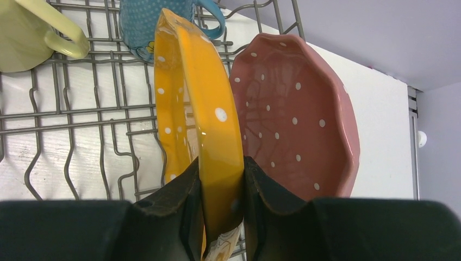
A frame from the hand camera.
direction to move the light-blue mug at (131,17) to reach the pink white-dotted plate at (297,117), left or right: right
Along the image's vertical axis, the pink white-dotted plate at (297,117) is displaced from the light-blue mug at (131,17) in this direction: down.
